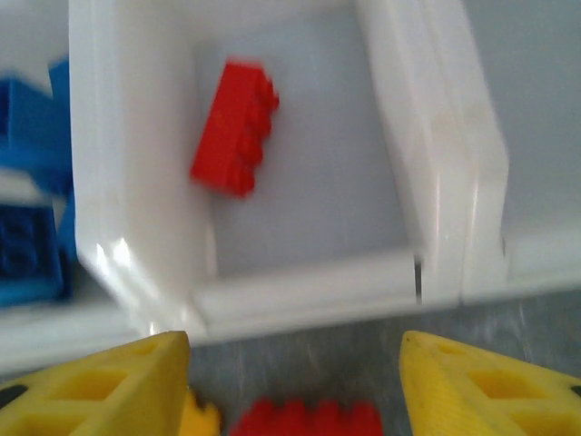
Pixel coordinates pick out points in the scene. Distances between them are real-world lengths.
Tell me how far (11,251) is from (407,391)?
0.179m

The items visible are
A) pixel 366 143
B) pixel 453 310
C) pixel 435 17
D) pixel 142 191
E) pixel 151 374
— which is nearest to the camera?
pixel 151 374

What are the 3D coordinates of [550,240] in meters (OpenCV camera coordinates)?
(0.089, 0.009, 0.122)

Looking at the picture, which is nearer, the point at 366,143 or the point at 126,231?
the point at 126,231

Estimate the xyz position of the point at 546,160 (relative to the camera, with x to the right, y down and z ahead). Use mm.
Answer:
(122, -27, 171)

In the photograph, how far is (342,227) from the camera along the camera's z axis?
0.183 metres

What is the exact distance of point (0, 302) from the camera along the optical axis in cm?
16.5

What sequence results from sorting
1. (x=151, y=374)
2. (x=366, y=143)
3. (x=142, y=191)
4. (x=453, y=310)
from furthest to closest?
(x=366, y=143) > (x=453, y=310) > (x=142, y=191) > (x=151, y=374)

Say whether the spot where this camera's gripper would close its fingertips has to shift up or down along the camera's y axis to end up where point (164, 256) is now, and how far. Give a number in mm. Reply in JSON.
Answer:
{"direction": "up", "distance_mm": 19}

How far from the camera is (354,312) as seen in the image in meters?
0.146

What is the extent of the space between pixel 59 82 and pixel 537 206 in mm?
257

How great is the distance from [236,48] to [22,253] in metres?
0.158

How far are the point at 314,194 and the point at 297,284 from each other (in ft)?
0.210

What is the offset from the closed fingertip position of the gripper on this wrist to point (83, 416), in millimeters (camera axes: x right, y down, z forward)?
(-34, -3, -37)

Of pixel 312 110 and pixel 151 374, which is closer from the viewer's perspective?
pixel 151 374

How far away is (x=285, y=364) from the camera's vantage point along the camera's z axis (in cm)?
17.9

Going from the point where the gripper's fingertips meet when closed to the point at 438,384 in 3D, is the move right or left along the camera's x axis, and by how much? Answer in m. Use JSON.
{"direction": "right", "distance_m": 0.029}

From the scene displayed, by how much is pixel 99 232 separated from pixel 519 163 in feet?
0.614

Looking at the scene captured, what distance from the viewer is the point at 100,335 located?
160 mm

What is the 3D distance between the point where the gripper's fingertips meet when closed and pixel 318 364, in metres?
0.092

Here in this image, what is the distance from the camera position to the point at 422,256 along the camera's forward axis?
0.130 metres

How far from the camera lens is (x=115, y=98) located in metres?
0.130

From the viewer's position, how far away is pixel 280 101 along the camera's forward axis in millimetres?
201

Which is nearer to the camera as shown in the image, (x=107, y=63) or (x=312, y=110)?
(x=107, y=63)

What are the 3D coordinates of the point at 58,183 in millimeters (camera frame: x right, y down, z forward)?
(-125, -17, 187)

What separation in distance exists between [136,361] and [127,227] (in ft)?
0.197

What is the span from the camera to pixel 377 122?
0.620ft
